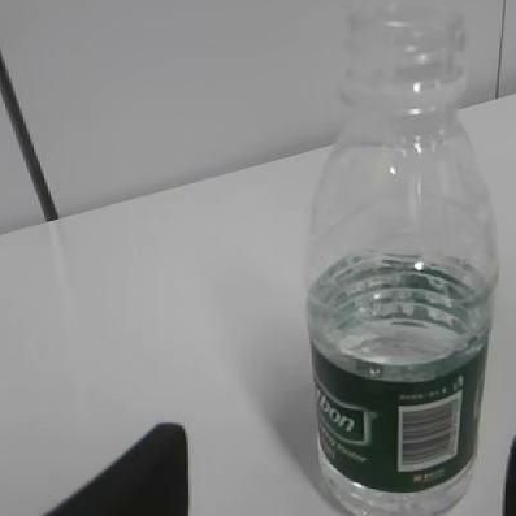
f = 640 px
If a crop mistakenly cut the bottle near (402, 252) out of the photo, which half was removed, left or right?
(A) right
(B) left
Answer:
A
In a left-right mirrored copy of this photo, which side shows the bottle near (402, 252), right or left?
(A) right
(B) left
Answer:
B
